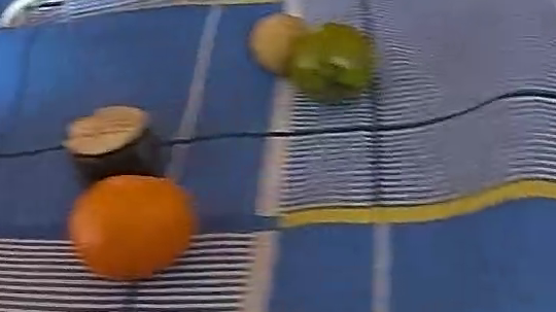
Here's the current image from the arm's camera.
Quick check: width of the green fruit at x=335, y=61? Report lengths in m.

approximately 0.033 metres

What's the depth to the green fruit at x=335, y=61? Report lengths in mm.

approximately 233 millimetres

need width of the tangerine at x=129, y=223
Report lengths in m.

approximately 0.040 metres

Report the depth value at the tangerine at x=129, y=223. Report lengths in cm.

approximately 18.4 centimetres

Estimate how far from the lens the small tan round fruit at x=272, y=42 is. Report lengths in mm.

approximately 260 millimetres

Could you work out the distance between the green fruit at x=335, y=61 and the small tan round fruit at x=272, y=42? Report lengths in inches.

approximately 1.6 inches

